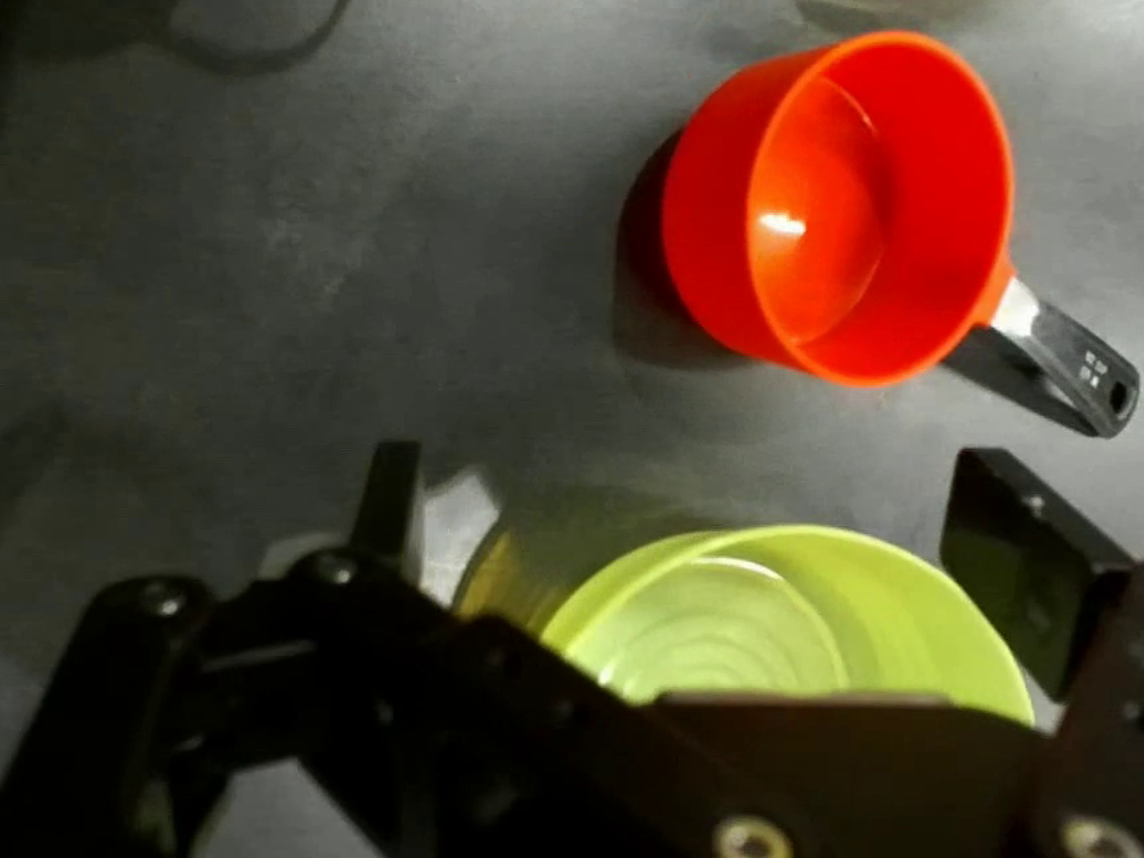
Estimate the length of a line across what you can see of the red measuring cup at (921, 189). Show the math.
Actual size ~ 7.2 cm
Endpoints: (883, 384), (949, 50)
Apparent size = sqrt((949 - 883)**2 + (384 - 50)**2) = 340 px
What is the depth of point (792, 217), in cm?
24.3
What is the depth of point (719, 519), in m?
0.25
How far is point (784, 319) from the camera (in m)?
0.25
